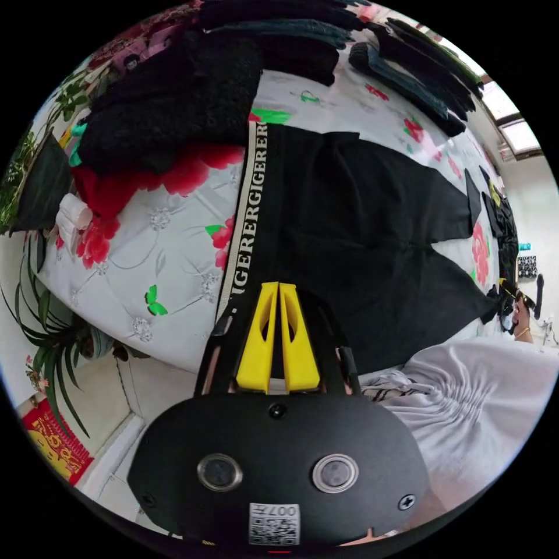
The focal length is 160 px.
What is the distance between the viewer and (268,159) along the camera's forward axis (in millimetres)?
192

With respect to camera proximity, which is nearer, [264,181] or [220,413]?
[220,413]

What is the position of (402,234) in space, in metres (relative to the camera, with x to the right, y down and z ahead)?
(0.197, -0.079, 0.216)

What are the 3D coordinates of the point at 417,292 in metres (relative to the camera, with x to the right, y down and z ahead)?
(0.236, 0.015, 0.222)

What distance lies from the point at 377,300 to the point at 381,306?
0.039ft

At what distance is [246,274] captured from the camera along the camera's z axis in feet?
0.633

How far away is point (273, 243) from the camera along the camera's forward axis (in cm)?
19.7

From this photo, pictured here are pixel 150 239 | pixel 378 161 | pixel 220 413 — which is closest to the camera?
pixel 220 413

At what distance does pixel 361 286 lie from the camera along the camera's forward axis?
0.668 ft

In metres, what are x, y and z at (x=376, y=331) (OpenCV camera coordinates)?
(0.141, 0.070, 0.211)

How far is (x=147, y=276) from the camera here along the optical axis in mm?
178

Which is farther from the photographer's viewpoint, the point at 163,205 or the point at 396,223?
the point at 396,223

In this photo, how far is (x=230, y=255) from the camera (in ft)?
0.628

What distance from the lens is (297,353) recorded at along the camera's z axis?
0.073m

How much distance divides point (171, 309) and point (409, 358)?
0.393 m

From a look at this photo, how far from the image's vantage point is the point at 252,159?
0.190 meters

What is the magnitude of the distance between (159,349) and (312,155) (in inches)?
14.12

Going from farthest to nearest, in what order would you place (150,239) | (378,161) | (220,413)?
1. (378,161)
2. (150,239)
3. (220,413)

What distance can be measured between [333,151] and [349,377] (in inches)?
11.20

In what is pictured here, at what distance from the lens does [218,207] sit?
0.624ft

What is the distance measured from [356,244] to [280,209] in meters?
0.112

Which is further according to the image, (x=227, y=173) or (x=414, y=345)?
(x=414, y=345)

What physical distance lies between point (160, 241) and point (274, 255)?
15.7 centimetres
